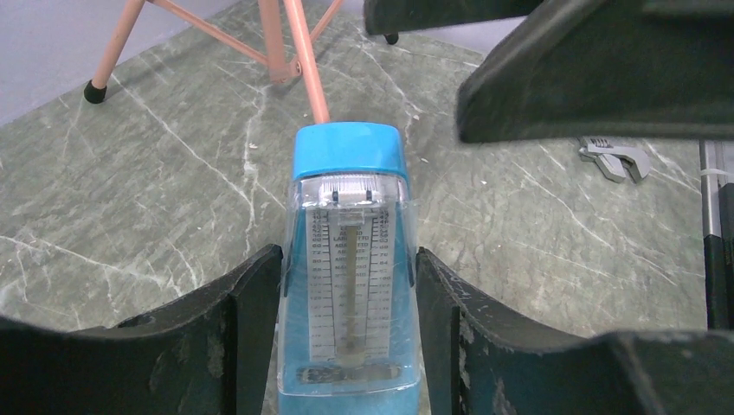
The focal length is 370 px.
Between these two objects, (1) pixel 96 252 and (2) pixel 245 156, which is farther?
(2) pixel 245 156

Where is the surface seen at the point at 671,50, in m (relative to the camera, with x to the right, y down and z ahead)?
(0.057, -0.030, 0.069)

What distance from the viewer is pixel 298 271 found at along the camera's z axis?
0.12 m

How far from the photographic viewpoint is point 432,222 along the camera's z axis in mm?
357

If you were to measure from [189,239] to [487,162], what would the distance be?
31.3cm

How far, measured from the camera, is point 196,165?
0.39 m

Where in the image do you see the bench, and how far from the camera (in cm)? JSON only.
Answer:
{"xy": [130, 173], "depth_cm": 37.6}

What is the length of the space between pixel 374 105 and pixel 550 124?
41.2cm

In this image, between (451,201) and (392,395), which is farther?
(451,201)

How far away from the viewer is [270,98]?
46.5cm

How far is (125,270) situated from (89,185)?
11.6 cm

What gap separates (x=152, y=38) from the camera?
526mm

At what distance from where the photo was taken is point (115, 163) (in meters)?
0.38

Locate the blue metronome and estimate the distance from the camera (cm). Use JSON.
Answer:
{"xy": [350, 156], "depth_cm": 12.2}

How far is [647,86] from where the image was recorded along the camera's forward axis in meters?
0.07

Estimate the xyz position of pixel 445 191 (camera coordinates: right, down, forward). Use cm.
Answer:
(8.1, -1.9, 38.2)

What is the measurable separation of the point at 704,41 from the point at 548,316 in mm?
276

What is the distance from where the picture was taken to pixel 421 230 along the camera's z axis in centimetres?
35.1

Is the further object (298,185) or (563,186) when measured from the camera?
(563,186)
